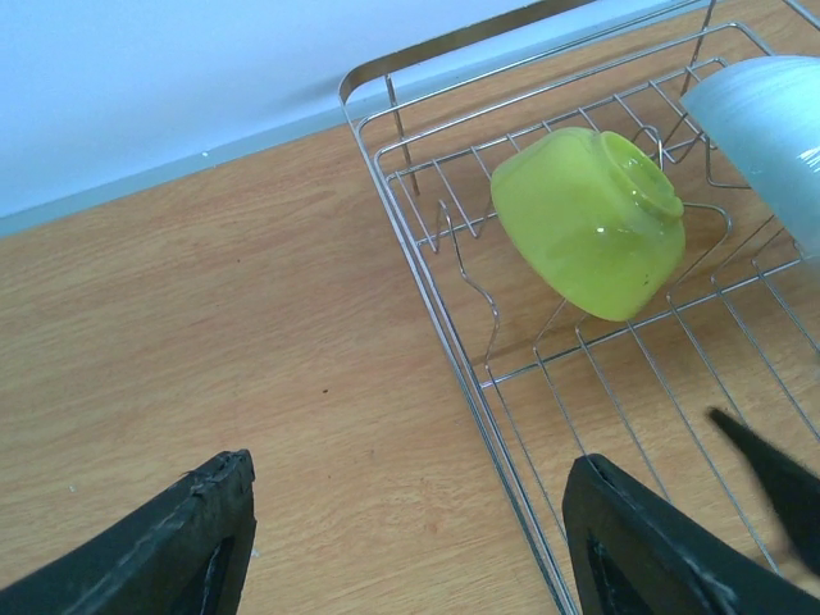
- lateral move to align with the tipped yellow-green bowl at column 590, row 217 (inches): right: 3
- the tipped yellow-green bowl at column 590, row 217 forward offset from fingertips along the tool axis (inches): 6
